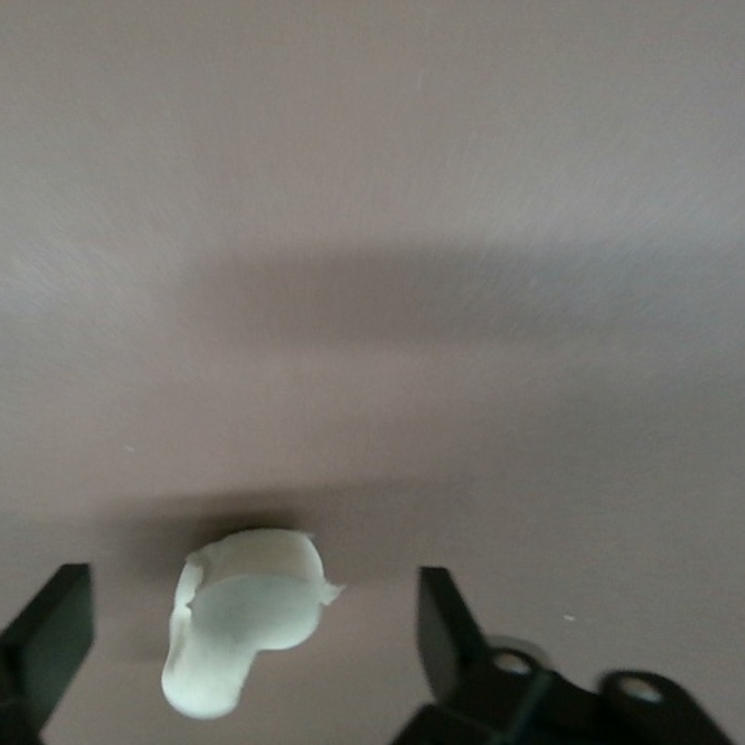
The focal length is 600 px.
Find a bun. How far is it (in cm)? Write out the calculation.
Pixel: (249, 623)
Opposite edges: (161, 679), (309, 539)
Apparent span = √((309 - 161)² + (679 - 539)²) = 204 px
Actual span ≈ 5.8 cm
Distance = focal length · actual span / apparent span = 600 · 5.8 / 204 = 17.1 cm
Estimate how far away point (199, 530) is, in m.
0.187
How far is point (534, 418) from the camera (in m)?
0.187
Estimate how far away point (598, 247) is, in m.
0.180
